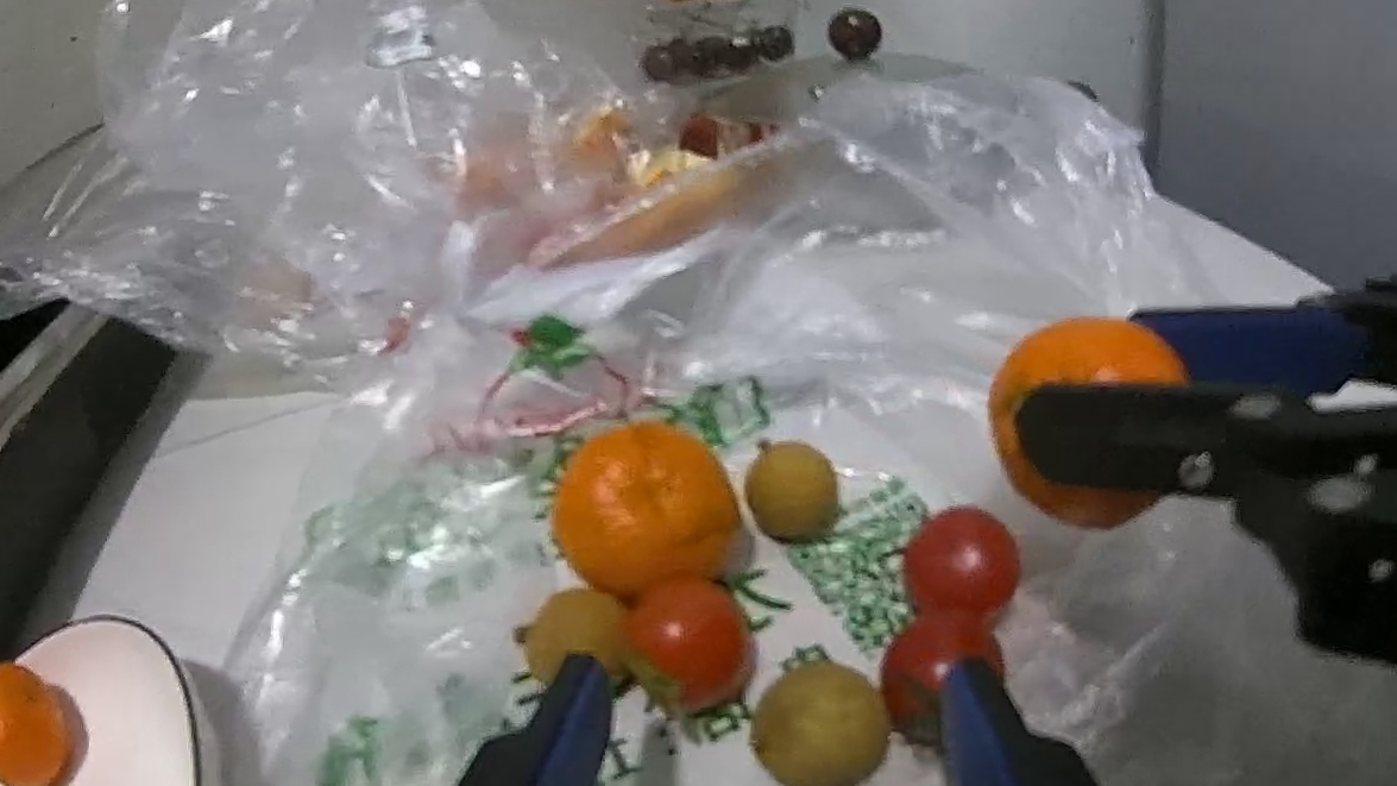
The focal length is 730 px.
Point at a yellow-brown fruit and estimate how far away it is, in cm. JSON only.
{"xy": [819, 729], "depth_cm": 12.7}
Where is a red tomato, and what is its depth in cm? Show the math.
Position in the image: (691, 640)
Edges: (664, 584), (720, 705)
Size in pixels = sqrt((720 - 664)**2 + (705 - 584)**2) = 133 px
Physical size ~ 2.8 cm
Depth = focal length * physical size / size in pixels = 730 * 2.8 / 133 = 15.4 cm
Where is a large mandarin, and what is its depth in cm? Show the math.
Position in the image: (643, 509)
Edges: (553, 536), (730, 485)
Size in pixels = sqrt((730 - 553)**2 + (536 - 485)**2) = 184 px
Physical size ~ 4.3 cm
Depth = focal length * physical size / size in pixels = 730 * 4.3 / 184 = 17.1 cm
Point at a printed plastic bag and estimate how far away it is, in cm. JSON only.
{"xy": [440, 566], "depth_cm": 19.4}
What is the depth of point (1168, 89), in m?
0.467
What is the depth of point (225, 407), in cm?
30.6
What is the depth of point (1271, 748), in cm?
12.6
